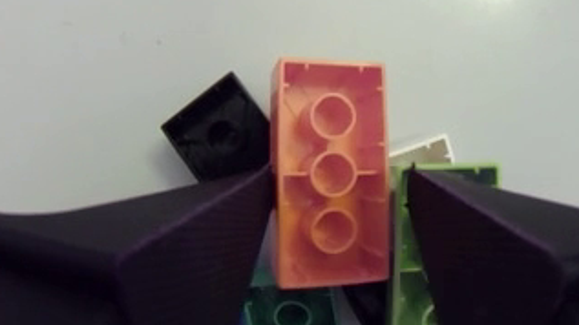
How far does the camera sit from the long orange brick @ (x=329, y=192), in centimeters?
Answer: 13.1 cm
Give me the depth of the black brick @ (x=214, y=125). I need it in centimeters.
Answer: 13.6 cm
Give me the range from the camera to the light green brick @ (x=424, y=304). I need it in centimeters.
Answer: 12.3 cm
